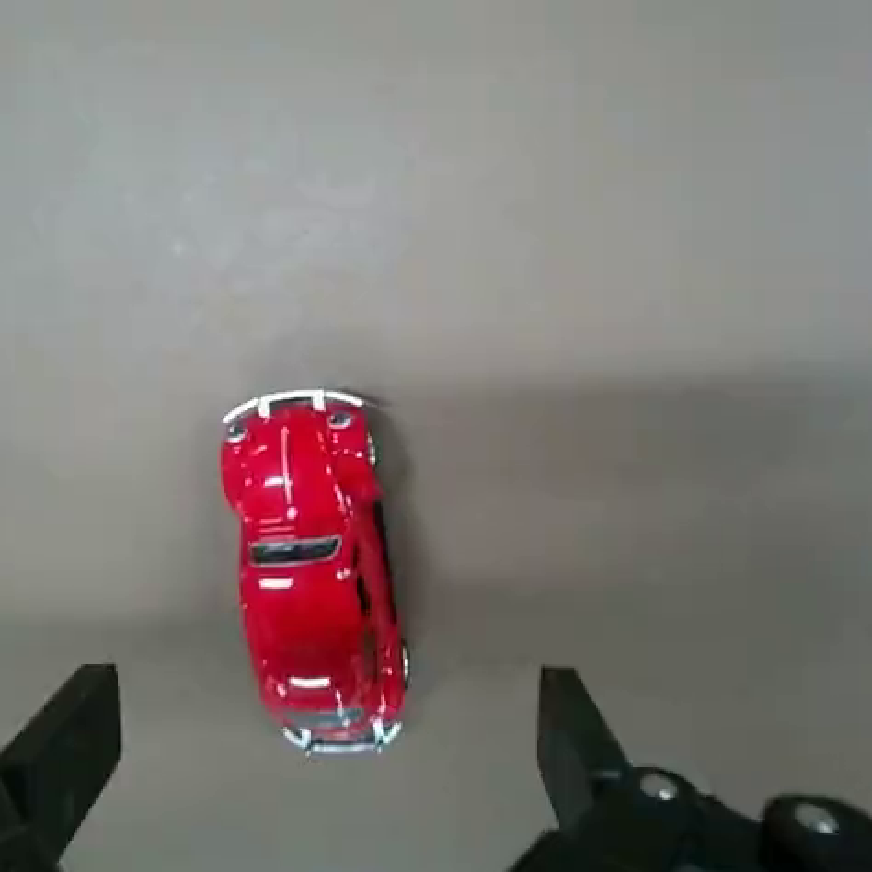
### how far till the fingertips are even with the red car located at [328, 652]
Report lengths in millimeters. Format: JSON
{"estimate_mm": 42}

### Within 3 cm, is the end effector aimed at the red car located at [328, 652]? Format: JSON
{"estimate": true}

